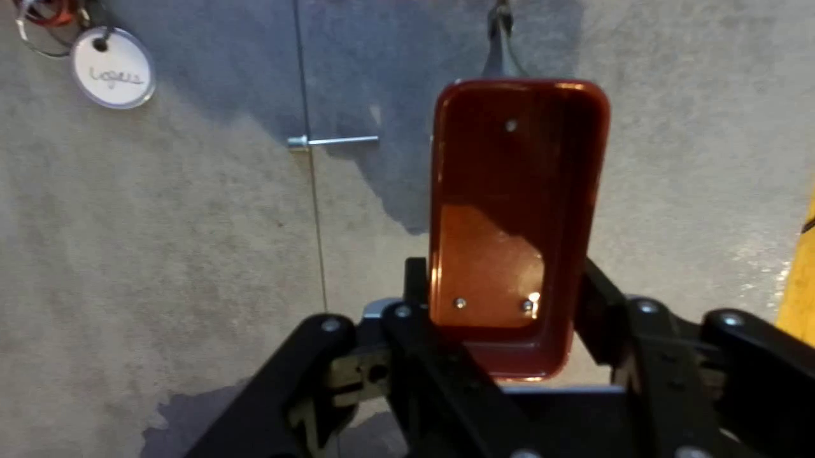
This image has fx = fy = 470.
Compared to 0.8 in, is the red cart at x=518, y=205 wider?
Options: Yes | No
Yes

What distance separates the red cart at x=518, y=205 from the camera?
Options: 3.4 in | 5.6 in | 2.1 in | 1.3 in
5.6 in

